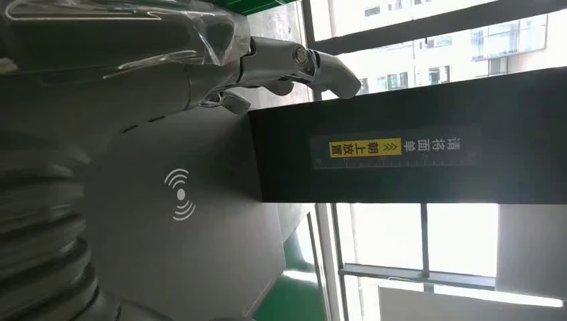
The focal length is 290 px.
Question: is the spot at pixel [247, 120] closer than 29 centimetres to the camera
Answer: no

